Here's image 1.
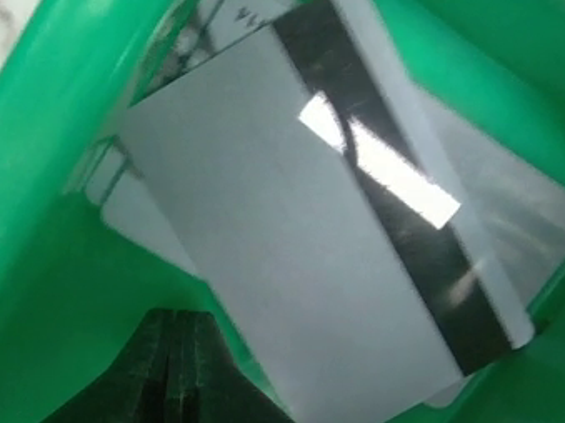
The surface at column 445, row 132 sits 14.9 cm from the camera.
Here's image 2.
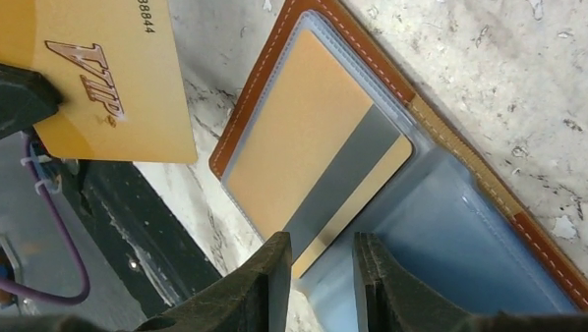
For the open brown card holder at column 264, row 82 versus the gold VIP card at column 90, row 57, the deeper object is the open brown card holder.
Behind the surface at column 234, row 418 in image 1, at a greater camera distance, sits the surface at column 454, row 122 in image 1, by 6.2 cm.
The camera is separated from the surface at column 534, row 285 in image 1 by 16.0 cm.
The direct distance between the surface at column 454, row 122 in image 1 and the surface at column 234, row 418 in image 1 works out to 8.5 cm.
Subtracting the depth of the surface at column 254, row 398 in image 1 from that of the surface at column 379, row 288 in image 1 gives 5.8 cm.
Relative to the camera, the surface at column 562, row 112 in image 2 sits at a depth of 9.7 cm.
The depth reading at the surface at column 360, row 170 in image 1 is 14.7 cm.
